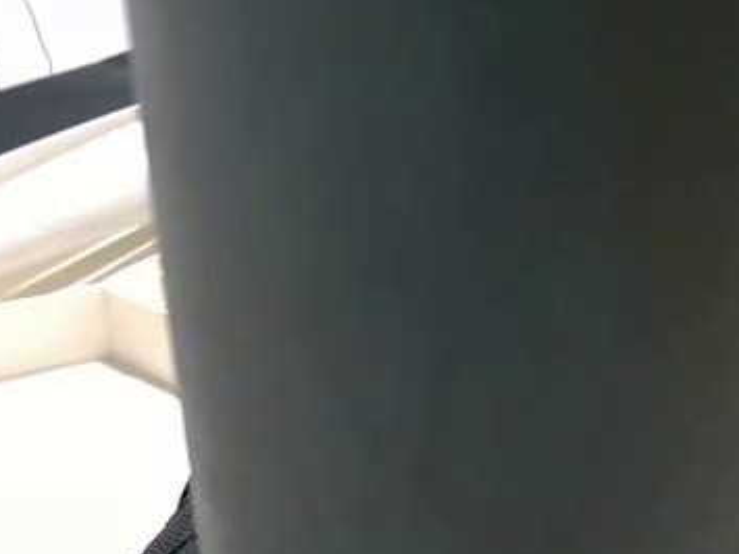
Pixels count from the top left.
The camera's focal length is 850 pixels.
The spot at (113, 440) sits 12 inches from the camera.
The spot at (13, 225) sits 14 inches from the camera.
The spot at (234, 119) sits 2 inches from the camera.
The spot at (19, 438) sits 12 inches from the camera.
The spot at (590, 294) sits 2 inches from the camera.
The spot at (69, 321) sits 14 inches from the camera.
